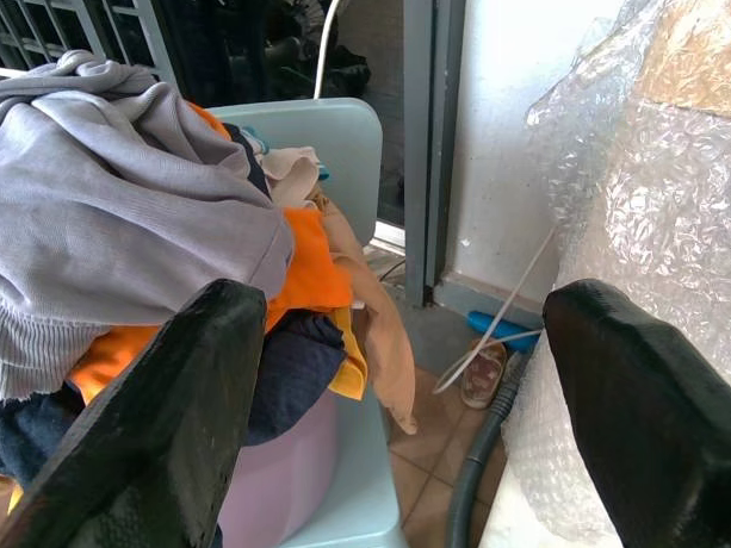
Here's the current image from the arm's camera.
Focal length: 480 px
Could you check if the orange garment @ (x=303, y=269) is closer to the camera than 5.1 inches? No
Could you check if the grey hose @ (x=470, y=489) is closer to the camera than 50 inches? Yes
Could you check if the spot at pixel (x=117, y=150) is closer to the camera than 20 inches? Yes
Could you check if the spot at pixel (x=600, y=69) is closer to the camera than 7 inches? No
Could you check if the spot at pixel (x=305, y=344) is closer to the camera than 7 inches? No
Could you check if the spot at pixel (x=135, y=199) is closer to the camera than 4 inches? No
